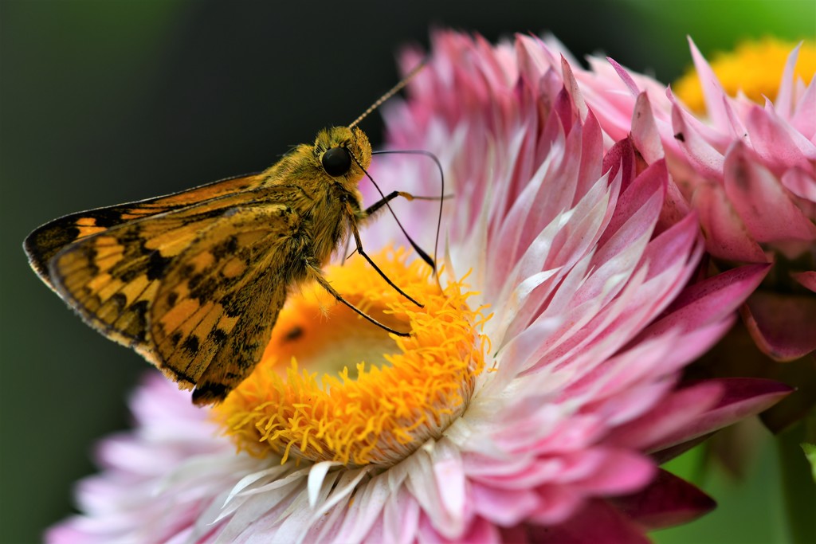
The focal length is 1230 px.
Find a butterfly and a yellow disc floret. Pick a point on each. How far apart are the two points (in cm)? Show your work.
Butterfly: at (213, 260), depth ≈ 6.8 cm
Yellow disc floret: at (360, 369), depth ≈ 7.0 cm
Offset in the image plane ≈ 1.0 cm
Depth offset = 7.0 - 6.8 = 0.2 cm
Distance = √(offset in the image plane² + depth offset²) = √(1.0² + 0.2²) = 1.0 cm
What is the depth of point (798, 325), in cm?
6.3
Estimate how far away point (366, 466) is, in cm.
7.0
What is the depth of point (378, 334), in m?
0.076
